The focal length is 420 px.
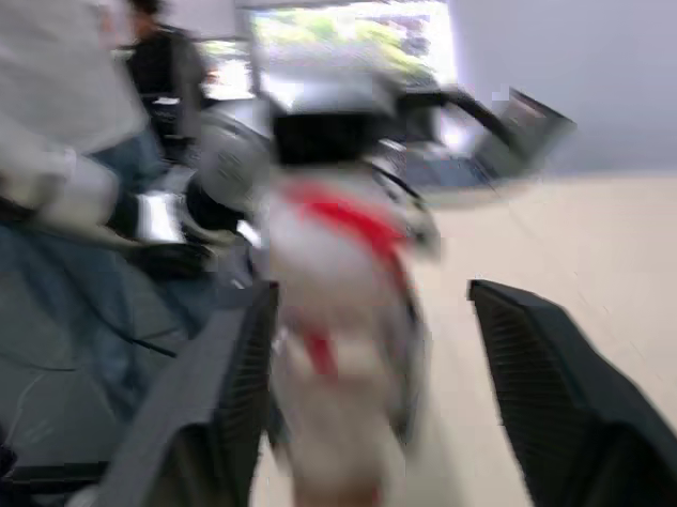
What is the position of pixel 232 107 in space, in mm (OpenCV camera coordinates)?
(-59, -82, 237)

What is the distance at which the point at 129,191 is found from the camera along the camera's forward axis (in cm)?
32.6

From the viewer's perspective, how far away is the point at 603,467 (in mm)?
65

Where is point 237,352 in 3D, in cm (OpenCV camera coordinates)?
(-1.7, 1.6, 7.0)

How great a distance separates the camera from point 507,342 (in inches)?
3.38

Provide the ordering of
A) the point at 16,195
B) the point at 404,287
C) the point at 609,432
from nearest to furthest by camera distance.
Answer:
the point at 609,432 → the point at 404,287 → the point at 16,195

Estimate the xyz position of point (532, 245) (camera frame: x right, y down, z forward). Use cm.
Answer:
(24.5, -1.0, 53.8)

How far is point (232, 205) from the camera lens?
272 mm

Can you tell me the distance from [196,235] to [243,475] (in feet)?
0.88

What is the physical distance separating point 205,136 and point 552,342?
21.9 cm

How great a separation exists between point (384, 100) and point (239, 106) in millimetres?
117

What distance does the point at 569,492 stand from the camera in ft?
0.22

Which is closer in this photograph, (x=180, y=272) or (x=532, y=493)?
(x=532, y=493)

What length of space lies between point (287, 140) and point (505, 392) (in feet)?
0.37

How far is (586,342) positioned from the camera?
7.4 cm

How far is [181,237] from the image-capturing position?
324mm

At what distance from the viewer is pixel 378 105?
0.15 meters

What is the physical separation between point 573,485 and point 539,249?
0.51m

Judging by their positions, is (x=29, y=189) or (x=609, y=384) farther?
(x=29, y=189)

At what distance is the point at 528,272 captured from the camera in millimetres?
490

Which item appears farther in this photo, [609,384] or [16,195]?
[16,195]

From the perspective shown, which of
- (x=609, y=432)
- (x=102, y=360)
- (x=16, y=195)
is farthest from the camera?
(x=102, y=360)

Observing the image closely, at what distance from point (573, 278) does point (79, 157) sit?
1.619ft
